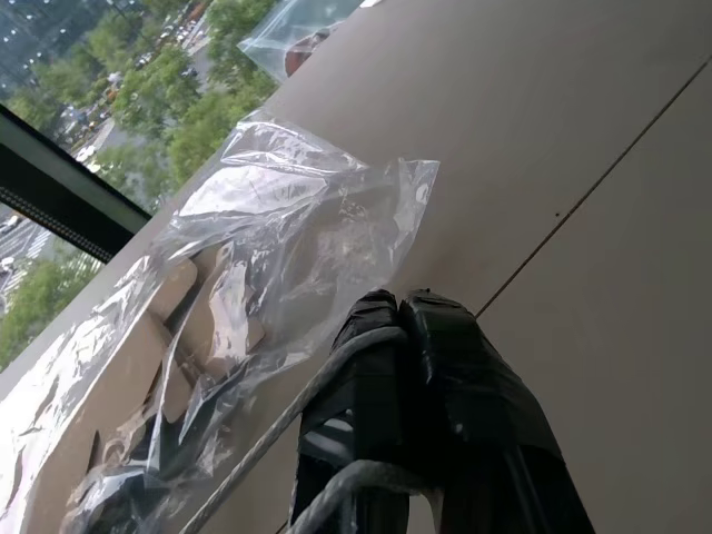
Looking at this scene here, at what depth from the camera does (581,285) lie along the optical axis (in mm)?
161

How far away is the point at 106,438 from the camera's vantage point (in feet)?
0.65

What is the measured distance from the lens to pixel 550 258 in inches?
6.82

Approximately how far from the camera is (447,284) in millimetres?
187

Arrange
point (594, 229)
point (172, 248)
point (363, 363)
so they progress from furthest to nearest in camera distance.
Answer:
point (172, 248), point (594, 229), point (363, 363)

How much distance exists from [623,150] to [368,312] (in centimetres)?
15.9

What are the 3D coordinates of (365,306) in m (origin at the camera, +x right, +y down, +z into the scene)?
(0.003, 0.008, 0.087)

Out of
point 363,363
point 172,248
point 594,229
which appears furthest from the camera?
point 172,248

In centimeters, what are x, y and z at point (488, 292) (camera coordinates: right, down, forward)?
(5.6, 1.0, 17.9)

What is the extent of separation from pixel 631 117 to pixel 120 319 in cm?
25.7

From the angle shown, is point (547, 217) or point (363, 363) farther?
point (547, 217)

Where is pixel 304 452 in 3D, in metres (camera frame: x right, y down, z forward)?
(-0.007, 0.026, 0.062)

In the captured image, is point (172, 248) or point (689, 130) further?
point (172, 248)

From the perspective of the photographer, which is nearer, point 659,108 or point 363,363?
point 363,363

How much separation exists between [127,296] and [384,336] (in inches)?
7.90

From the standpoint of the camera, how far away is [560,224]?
7.05 inches

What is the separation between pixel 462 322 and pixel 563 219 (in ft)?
0.42

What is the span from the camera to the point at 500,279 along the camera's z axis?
17.9 cm

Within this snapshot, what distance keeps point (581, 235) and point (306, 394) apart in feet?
0.48

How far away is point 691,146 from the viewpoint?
16.7 centimetres

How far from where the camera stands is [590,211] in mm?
175

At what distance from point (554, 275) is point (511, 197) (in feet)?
0.15

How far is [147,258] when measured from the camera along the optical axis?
236 millimetres
